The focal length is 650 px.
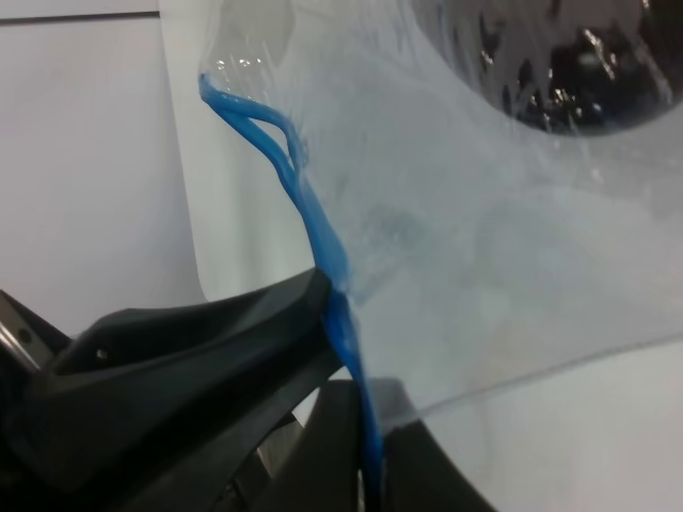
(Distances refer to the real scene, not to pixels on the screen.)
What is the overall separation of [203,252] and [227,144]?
199mm

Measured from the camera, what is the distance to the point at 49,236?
0.760 metres

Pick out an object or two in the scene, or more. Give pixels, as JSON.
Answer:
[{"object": "bag", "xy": [460, 267]}]

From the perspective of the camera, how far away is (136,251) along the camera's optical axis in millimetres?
807

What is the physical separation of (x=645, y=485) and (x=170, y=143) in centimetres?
65.7

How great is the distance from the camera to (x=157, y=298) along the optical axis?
33.31 inches

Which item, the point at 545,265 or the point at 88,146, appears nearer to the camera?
the point at 545,265

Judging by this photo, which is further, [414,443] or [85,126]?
[85,126]

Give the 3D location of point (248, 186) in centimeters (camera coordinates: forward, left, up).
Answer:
(54.2, 8.0, 6.0)

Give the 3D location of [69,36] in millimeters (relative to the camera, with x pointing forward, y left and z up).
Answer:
(681, 284, 229)

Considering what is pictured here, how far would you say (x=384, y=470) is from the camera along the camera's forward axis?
8.6cm

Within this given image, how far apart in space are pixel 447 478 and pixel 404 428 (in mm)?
13

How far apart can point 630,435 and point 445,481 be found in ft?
0.557

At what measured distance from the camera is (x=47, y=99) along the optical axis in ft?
2.293

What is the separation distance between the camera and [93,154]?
741mm

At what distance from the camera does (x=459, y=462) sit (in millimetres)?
334

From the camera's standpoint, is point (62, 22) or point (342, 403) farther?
point (62, 22)

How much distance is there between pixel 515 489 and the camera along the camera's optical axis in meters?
0.294
